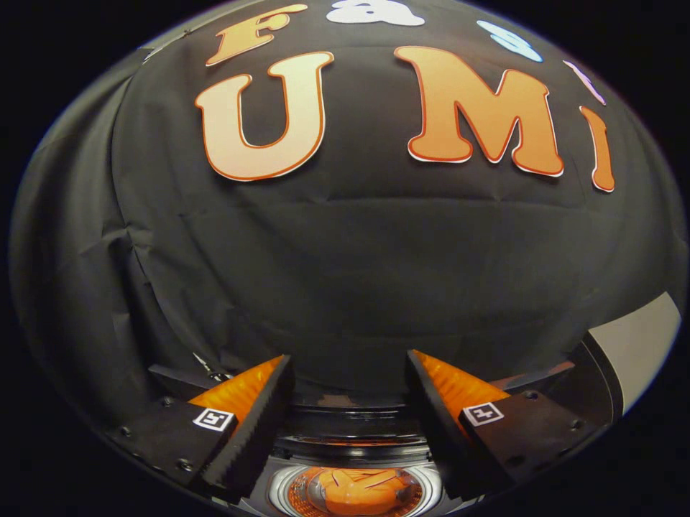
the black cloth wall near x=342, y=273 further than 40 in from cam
no
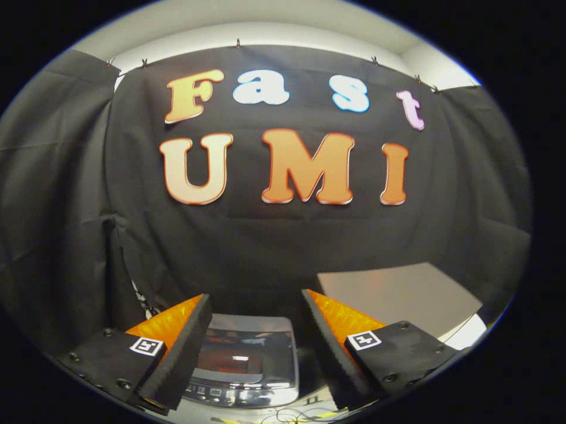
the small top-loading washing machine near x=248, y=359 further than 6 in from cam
yes
